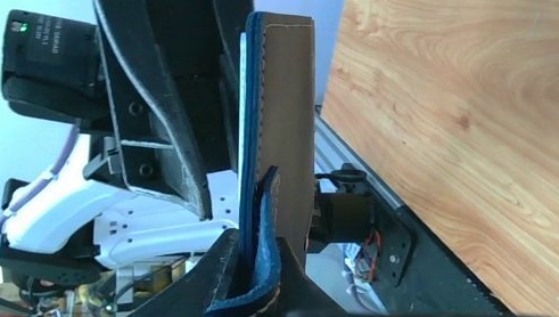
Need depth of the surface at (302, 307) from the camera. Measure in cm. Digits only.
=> 8.7
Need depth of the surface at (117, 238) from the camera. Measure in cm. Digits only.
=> 55.1
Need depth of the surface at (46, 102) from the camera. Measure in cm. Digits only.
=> 29.6
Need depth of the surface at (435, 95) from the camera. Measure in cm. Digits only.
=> 51.0
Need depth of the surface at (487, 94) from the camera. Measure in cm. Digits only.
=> 43.6
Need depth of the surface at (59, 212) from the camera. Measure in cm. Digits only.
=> 45.6
